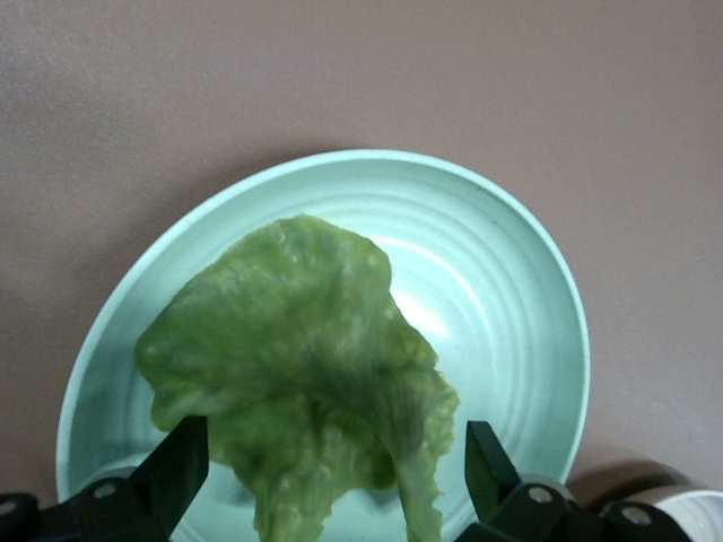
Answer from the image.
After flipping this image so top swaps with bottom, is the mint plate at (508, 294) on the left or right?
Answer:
right
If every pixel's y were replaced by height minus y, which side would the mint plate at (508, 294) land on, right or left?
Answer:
right
